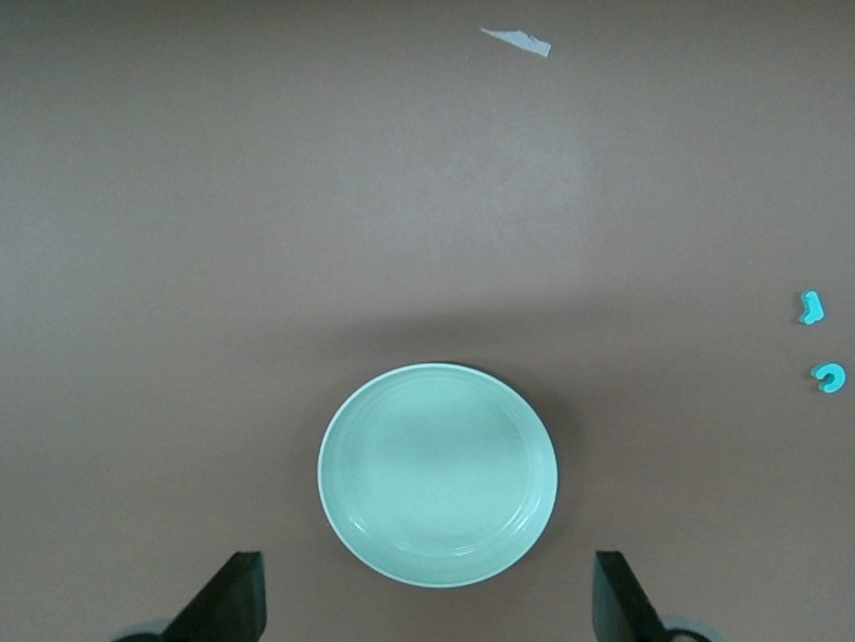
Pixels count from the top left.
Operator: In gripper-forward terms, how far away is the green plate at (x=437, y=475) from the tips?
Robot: 31.6 centimeters
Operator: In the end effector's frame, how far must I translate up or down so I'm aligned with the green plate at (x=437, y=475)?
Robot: down: 7.2 centimeters
